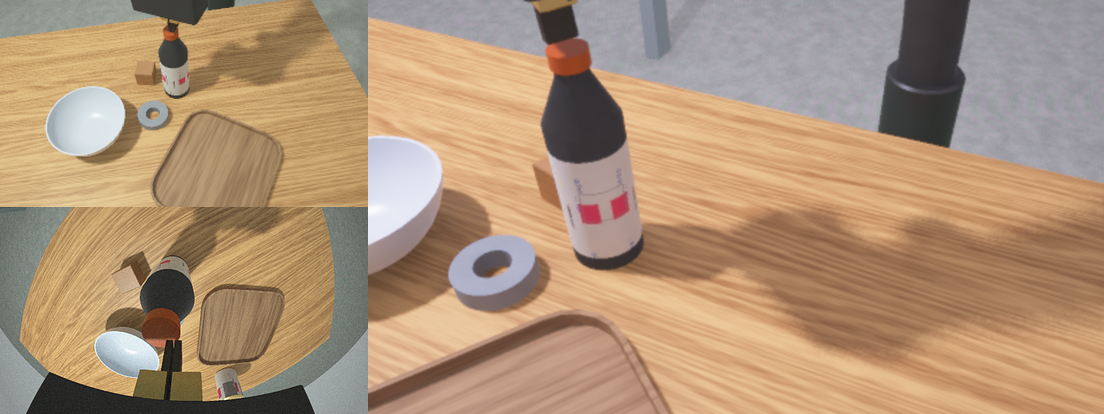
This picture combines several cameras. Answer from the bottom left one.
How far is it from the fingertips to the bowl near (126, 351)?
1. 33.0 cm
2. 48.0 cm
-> 1
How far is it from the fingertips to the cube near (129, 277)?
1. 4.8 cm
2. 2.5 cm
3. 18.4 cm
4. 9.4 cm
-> 3
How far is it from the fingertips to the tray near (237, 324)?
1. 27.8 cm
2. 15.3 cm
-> 1
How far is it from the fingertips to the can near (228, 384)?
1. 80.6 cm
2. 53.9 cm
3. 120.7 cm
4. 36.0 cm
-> 4
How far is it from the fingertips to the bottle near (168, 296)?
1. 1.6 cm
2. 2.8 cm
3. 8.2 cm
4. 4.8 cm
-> 4
